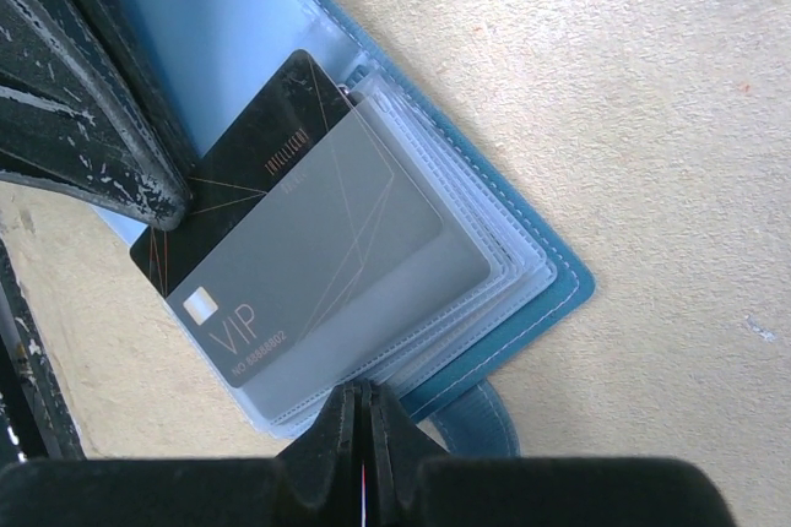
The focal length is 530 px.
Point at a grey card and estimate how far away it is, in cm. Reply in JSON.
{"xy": [342, 222], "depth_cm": 13.4}
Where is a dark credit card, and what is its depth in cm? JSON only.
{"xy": [299, 106], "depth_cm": 13.1}
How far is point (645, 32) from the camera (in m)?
0.115
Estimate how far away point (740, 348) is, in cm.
12.3
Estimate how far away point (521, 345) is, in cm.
13.8
